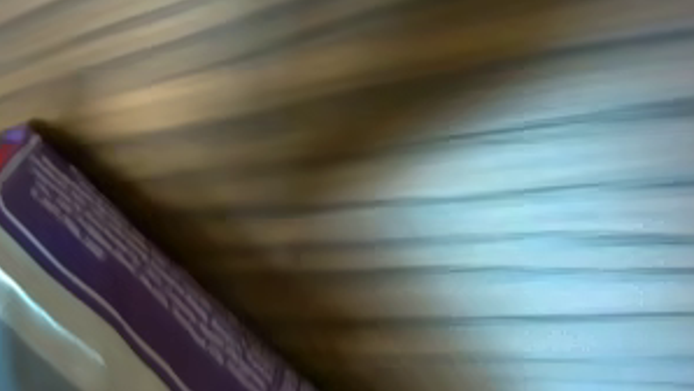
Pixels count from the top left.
Find the real distance, not the image one, between the spot at pixel x=527, y=133 and the spot at pixel x=574, y=8. [centimetres]
Answer: distance from the spot at pixel x=527, y=133 to the spot at pixel x=574, y=8 is roughly 1.6 cm
Range to the spot at pixel x=133, y=84, in centimetres?
Answer: In camera coordinates, the spot at pixel x=133, y=84 has a depth of 9.7 cm.
Not the pixel distance, the real one: how far is the spot at pixel x=171, y=15 from the spot at pixel x=133, y=84, in centimetres?
Answer: The distance separating the spot at pixel x=171, y=15 and the spot at pixel x=133, y=84 is roughly 1.3 cm.
